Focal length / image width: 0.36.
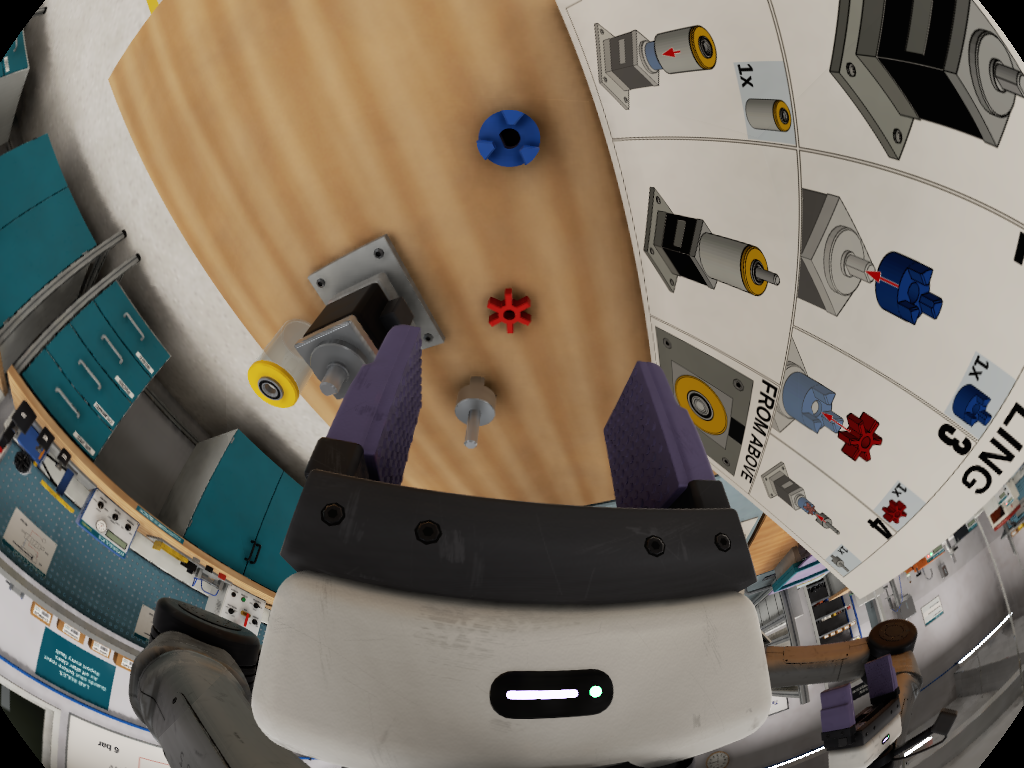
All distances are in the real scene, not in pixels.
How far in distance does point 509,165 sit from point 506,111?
0.040m

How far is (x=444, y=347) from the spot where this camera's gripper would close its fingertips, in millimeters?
223

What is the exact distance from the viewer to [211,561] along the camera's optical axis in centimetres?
107.9

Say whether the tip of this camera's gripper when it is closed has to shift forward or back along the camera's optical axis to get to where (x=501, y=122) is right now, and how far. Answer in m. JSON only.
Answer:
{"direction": "forward", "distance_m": 0.060}

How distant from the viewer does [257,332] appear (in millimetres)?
329

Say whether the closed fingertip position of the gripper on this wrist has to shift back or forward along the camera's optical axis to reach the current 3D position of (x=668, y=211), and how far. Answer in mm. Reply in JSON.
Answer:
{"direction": "forward", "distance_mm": 73}

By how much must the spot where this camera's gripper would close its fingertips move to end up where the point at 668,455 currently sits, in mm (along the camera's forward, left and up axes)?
(-39, -39, -19)

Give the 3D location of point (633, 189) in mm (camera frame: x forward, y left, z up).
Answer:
(219, -84, 135)

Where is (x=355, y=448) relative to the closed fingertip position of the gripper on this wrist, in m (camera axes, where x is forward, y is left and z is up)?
(-0.057, 0.039, -0.014)

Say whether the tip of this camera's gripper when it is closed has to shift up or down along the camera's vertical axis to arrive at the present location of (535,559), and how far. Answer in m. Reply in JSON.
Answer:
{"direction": "down", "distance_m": 0.030}

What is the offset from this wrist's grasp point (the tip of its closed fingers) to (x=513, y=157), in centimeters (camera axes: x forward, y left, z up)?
(7.6, 0.3, 14.9)

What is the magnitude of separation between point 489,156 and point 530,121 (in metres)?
0.036

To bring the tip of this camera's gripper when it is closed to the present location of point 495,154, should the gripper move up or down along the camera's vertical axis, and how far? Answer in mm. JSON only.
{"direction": "up", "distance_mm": 151}

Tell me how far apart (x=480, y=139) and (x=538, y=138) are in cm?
3.8

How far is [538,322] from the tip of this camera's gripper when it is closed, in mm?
197

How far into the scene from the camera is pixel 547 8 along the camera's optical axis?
0.146m

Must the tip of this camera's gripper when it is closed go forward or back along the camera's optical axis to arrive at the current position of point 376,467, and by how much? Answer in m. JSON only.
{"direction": "back", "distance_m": 0.051}

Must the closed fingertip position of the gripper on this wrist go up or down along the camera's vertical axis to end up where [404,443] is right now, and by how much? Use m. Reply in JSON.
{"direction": "down", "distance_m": 0.019}

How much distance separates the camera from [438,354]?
347mm

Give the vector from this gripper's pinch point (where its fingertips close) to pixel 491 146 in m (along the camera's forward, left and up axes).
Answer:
(0.062, 0.017, 0.148)
